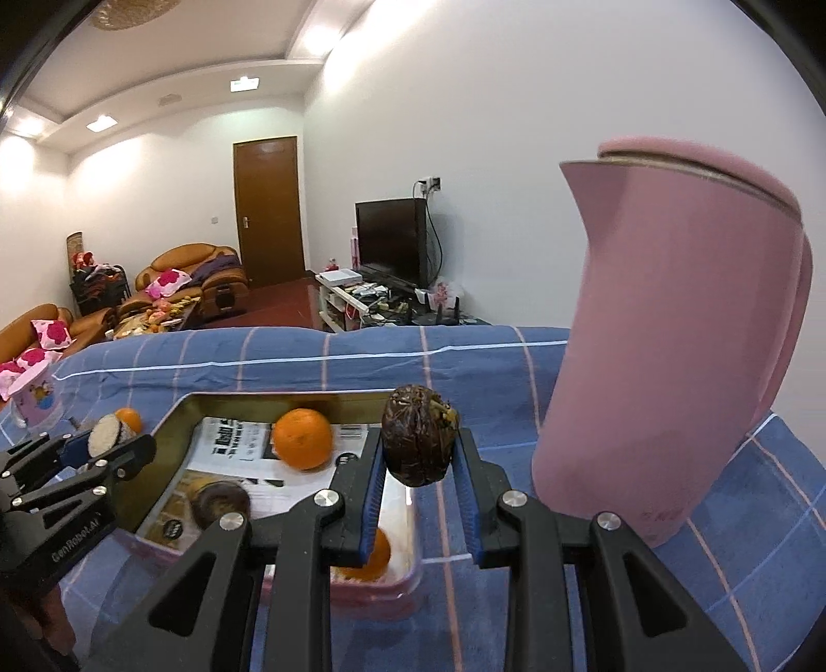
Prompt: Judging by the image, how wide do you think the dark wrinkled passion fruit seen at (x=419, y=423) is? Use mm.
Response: 26 mm

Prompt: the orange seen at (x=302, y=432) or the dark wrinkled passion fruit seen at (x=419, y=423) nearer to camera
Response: the dark wrinkled passion fruit

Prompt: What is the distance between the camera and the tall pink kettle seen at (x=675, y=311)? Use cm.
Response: 8.9 cm

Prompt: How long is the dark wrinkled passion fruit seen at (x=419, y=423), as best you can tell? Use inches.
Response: 1.5 in

